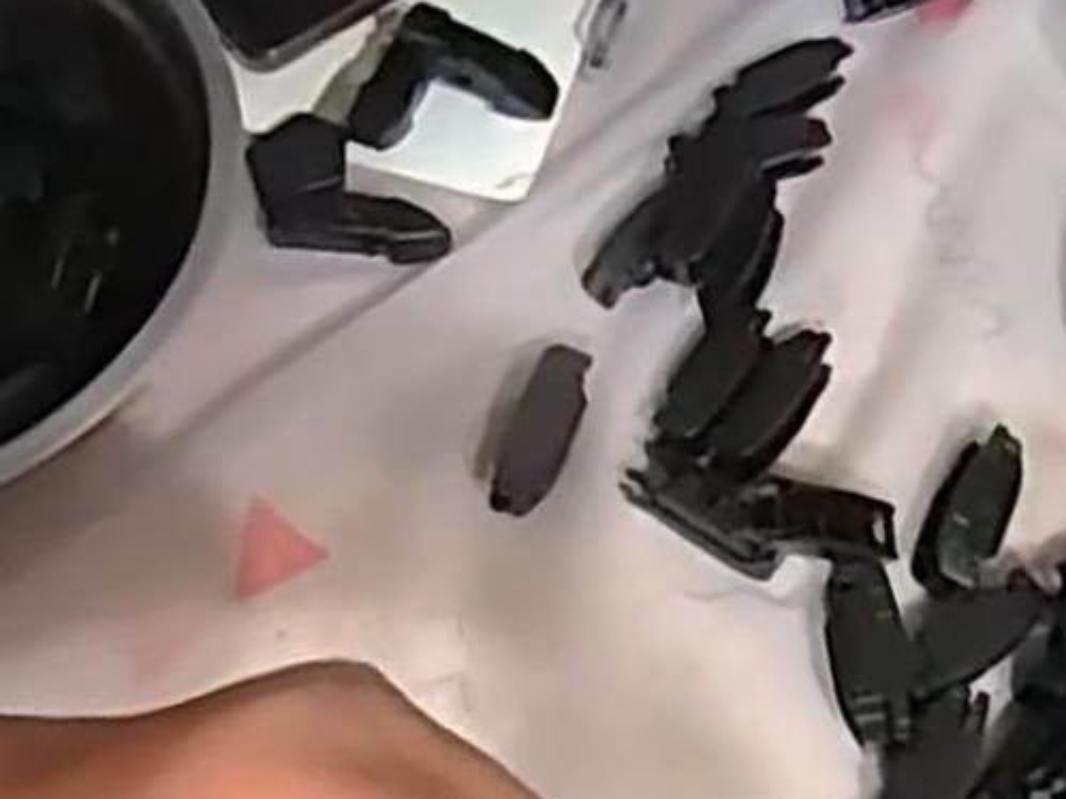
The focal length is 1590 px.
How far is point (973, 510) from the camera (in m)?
0.440
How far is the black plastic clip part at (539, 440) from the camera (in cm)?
44.9
